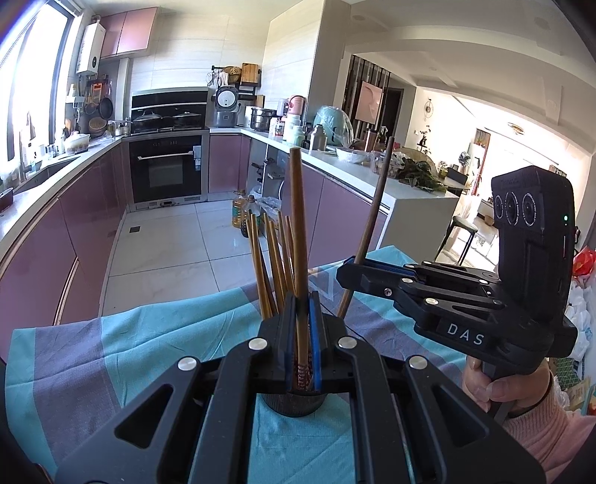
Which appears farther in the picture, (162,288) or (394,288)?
(162,288)

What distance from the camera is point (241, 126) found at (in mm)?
2250

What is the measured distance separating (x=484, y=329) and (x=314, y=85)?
1914mm

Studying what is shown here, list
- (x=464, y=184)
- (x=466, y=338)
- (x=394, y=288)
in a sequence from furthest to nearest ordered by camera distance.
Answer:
(x=464, y=184), (x=394, y=288), (x=466, y=338)

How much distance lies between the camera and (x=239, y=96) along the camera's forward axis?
2.255m

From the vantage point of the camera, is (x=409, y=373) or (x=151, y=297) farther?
(x=151, y=297)

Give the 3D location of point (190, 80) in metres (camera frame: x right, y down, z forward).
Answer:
(-1.249, -1.818, 1.905)

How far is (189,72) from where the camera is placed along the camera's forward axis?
72.54 inches

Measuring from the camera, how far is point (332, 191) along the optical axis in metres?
1.006

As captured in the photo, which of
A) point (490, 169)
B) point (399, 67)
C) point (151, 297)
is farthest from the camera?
point (490, 169)

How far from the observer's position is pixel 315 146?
1.343 meters

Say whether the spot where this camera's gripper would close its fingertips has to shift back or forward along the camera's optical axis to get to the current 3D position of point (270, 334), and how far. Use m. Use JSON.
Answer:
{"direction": "back", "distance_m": 0.043}

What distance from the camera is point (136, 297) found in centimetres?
111.4

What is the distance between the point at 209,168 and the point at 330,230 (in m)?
1.663

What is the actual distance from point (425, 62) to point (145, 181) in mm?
4084

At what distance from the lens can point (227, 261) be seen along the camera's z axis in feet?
5.193

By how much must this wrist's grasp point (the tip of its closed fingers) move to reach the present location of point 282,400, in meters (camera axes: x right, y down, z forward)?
(-0.018, 0.134, 0.068)

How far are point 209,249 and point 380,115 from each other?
3835 mm

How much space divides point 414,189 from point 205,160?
1949 mm

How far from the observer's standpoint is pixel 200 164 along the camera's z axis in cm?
206.5

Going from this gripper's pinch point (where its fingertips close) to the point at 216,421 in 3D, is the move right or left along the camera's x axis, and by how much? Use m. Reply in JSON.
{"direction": "left", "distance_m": 0.022}

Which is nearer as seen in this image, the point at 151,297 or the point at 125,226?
the point at 151,297

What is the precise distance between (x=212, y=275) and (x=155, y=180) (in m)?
1.292

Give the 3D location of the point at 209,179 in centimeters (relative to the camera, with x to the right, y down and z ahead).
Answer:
(-94.9, -64.0, 220.1)

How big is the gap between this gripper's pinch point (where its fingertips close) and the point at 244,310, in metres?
0.237

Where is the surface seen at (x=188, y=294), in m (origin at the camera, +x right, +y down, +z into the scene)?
(-0.682, 0.329, 1.258)

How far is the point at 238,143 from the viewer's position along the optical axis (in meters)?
2.135
